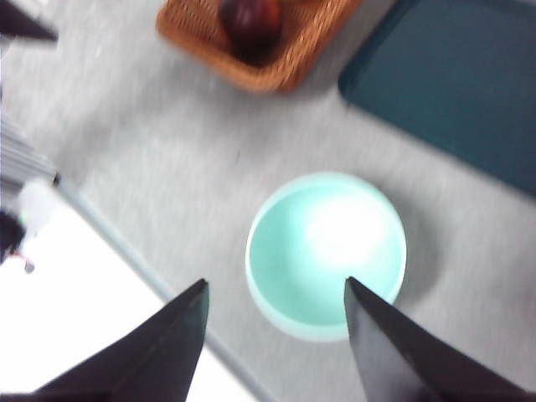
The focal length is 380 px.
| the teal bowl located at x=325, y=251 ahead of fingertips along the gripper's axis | 7 inches |
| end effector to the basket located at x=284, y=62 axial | 10 inches |
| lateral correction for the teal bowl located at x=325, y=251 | Right |
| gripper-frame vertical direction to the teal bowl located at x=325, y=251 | Down |
